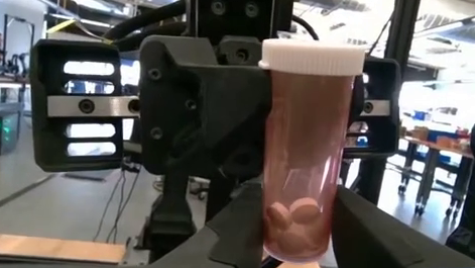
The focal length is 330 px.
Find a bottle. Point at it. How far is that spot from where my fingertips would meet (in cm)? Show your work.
Where the fingertips would meet: pixel (294, 203), depth ~ 11.0 cm
Bottle: pixel (307, 154), depth ~ 8.9 cm
Ahead = object depth - fingertip depth = 8.9 - 11.0 = -2.1 cm
Right of the fingertips ~ 0.2 cm
Down from the fingertips ~ -1.7 cm
Total distance = sqrt(ahead**2 + right**2 + down**2) = sqrt((-2.1)**2 + 0.2**2 + (-1.7)**2) = 2.7 cm
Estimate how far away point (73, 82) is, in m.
0.151
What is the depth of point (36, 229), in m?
2.311
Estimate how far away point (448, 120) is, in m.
4.542
